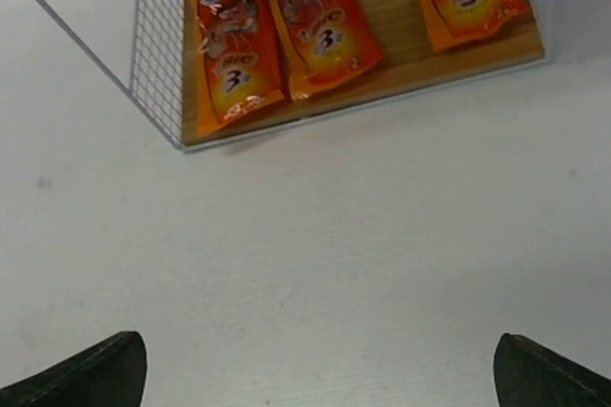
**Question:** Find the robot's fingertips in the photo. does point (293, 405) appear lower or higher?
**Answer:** lower

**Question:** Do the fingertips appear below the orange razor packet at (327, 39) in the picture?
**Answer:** yes

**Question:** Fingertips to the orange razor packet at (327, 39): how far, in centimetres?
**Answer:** 35.0 centimetres

